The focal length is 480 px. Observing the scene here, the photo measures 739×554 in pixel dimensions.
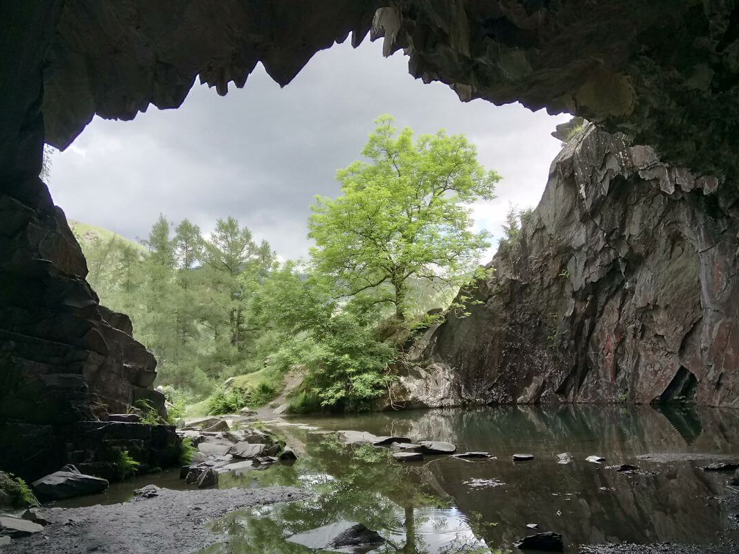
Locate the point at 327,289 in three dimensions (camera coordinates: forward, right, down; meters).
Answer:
(20.59, -1.80, 0.56)

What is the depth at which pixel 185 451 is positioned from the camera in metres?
9.47

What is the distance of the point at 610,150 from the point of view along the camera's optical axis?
57.6 feet

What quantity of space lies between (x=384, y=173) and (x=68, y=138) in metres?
15.5

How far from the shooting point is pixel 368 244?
21.1m

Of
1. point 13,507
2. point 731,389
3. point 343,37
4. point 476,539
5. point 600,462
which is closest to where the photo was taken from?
point 476,539

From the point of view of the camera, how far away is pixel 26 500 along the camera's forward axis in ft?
18.8

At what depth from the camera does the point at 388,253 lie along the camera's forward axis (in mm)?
21025

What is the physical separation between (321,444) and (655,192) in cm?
1474

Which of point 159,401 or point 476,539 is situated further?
point 159,401

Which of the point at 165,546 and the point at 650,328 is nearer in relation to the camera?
the point at 165,546

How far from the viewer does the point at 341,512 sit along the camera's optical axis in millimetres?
5318

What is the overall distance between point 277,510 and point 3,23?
309 inches

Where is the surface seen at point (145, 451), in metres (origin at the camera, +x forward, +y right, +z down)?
(8.57, -4.06, 3.15)

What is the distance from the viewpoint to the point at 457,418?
16.0 meters

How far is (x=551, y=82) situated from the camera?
973 cm

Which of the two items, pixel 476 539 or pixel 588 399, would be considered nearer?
pixel 476 539

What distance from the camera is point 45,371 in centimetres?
741

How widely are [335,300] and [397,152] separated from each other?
8249mm

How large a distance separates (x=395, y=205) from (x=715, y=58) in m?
14.3

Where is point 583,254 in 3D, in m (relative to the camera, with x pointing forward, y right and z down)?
(20.59, 9.09, -0.95)

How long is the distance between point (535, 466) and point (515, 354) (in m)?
15.4

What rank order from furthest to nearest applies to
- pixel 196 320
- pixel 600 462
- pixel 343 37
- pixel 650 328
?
pixel 196 320
pixel 650 328
pixel 343 37
pixel 600 462
